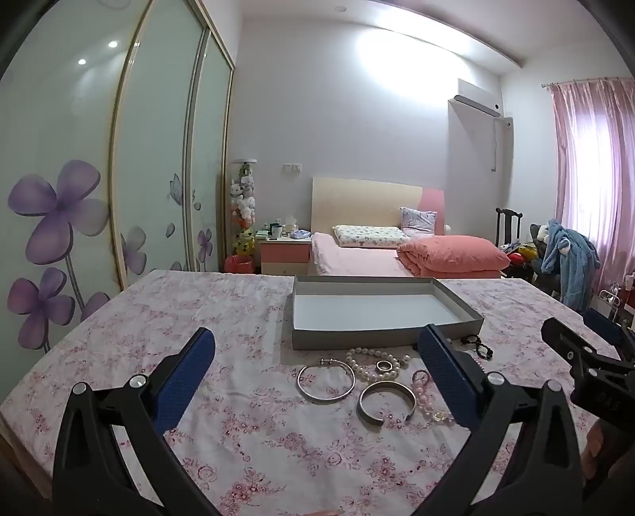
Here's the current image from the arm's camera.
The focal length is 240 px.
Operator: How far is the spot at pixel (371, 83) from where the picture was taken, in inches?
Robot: 82.3
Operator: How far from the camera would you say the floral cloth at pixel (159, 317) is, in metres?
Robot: 0.358
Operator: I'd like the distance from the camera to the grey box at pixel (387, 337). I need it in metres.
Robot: 0.329
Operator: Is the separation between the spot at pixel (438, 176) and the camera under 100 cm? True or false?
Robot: false
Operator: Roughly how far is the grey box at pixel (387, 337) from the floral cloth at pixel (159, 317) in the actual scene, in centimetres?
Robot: 38.0
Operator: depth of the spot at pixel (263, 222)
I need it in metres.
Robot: 2.420
